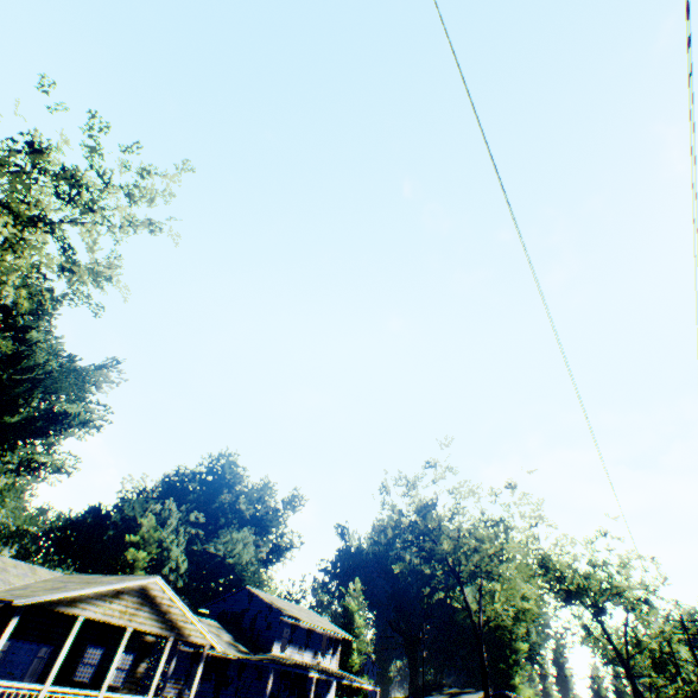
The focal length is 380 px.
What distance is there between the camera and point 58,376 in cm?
4371

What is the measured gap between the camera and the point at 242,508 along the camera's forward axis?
2155 inches

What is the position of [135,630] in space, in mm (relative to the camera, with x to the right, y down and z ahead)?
(-12018, 15956, 21101)

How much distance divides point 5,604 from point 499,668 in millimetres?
82664

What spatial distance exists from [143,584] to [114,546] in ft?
121

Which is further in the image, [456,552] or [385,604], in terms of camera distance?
[385,604]

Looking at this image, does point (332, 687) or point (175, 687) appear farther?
point (332, 687)

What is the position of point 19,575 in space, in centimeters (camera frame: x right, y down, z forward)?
(-1867, 1288, 2127)

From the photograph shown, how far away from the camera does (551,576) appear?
5467 cm

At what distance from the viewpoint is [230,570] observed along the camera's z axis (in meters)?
46.5

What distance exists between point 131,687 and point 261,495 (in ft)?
130

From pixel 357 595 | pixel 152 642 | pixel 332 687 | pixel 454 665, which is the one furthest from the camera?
pixel 454 665

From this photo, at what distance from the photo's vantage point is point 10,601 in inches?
598

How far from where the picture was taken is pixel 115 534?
45.0 metres

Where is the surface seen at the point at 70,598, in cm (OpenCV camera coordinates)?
(-1251, 1128, 1685)

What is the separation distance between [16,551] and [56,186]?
8139 centimetres

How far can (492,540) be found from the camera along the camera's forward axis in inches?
1440

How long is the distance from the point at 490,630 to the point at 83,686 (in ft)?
251

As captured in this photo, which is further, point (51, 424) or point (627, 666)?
point (627, 666)

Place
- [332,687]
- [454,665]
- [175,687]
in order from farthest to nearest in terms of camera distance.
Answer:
[454,665] → [332,687] → [175,687]

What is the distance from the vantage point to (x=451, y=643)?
7200cm

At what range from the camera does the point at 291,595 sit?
7210cm

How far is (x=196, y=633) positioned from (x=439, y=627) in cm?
7282
